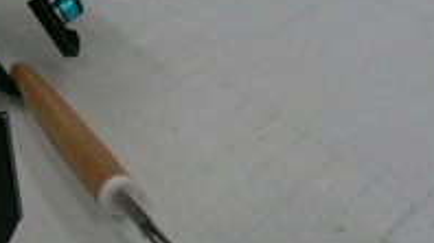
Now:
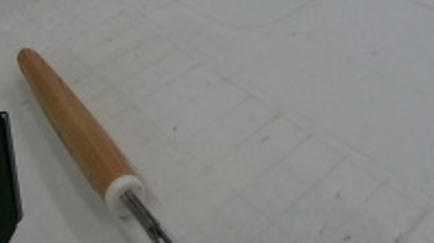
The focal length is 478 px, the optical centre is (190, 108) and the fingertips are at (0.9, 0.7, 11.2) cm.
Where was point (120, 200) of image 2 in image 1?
[114, 199]
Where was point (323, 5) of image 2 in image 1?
[319, 14]
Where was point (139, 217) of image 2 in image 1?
[132, 215]
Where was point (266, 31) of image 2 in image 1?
[263, 39]
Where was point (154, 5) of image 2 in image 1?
[156, 16]
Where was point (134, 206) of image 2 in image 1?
[127, 205]
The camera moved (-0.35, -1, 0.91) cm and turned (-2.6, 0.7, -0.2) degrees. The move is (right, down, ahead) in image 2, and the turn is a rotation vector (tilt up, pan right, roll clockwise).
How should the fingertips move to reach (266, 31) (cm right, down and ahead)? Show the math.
Match in image 1: (263, 39)
Lens distortion: small
With the camera's turn undone = (263, 39) rotated by (2.6, -0.7, 0.2) degrees = (258, 17)
Parallax in y = 17 - 31 = -14 px
Pixels from centre = 17 - 108 = -91 px
Depth = (focal length * move down - pixels from centre * move ahead) / parallax = (478 * (-1) - (-91) * 0.91) / (-14) = (-478 - (-82.81)) / (-14) = -395.19 / (-14) = 28.2 cm
Right of the camera = (x - centre x) * depth / focal length = (266 - 190) * 28.2 / 478 = 4.5 cm
Down from the camera = (y - centre y) * depth / focal length = (31 - 108) * 28.2 / 478 = -4.5 cm
From the fingertips = (right, down, depth) - fingertips = (4.5, -4.5, 28.2) - (0.9, 0.7, 11.2) = (3.6, -5.2, 17.0) cm
Is that point where the fingertips would close? no
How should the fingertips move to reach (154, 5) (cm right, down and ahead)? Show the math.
Match in image 1: (156, 16)
Lens distortion: small
With the camera's turn undone = (156, 16) rotated by (2.6, -0.7, 0.2) degrees = (150, -7)
Parallax in y = -7 - 5 = -12 px
Pixels from centre = -7 - 108 = -115 px
Depth = (focal length * move down - pixels from centre * move ahead) / parallax = (478 * (-1) - (-115) * 0.91) / (-12) = (-478 - (-104.65)) / (-12) = -373.35 / (-12) = 31.1 cm
Right of the camera = (x - centre x) * depth / focal length = (154 - 190) * 31.1 / 478 = -2.3 cm
Down from the camera = (y - centre y) * depth / focal length = (5 - 108) * 31.1 / 478 = -6.7 cm
From the fingertips = (right, down, depth) - fingertips = (-2.3, -6.7, 31.1) - (0.9, 0.7, 11.2) = (-3.2, -7.4, 19.9) cm
Is that point where the fingertips would close? no
